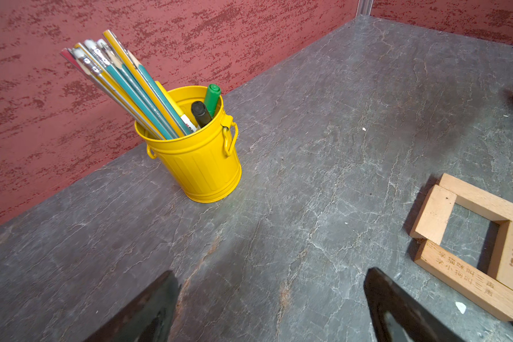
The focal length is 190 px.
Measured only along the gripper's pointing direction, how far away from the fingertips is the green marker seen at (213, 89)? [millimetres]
159 mm.
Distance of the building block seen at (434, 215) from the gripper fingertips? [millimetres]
230 mm.
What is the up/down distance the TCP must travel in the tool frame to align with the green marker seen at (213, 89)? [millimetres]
66 mm up.
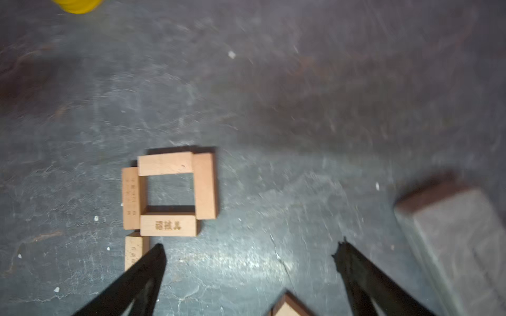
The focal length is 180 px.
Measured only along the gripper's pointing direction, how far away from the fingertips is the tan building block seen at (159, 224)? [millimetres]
100 mm.
